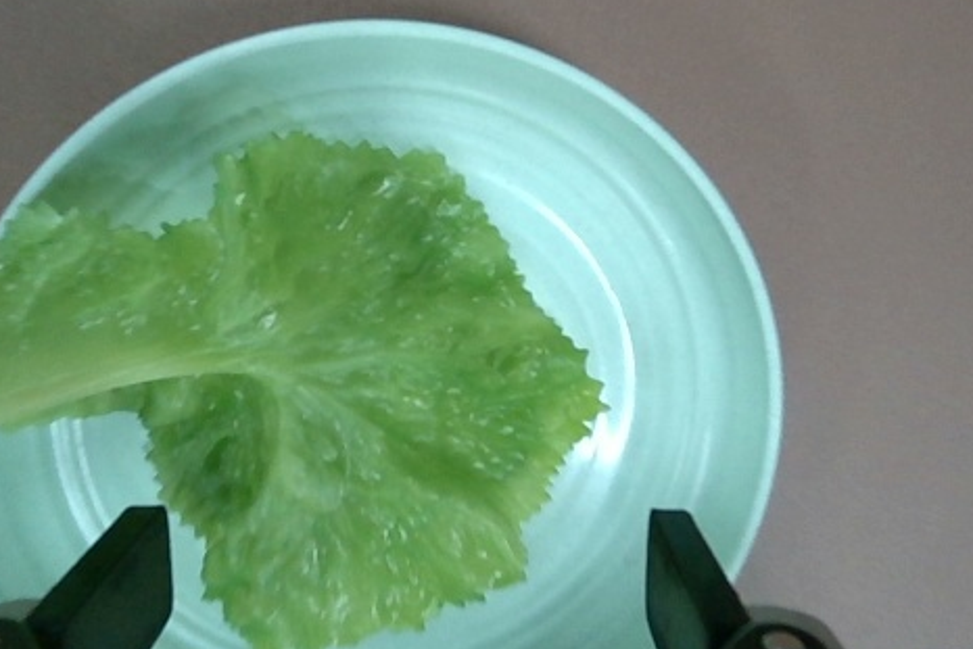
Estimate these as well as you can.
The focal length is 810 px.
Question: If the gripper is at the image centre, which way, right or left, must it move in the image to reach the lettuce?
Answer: Left.

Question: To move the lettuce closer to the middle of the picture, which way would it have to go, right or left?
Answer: Right.

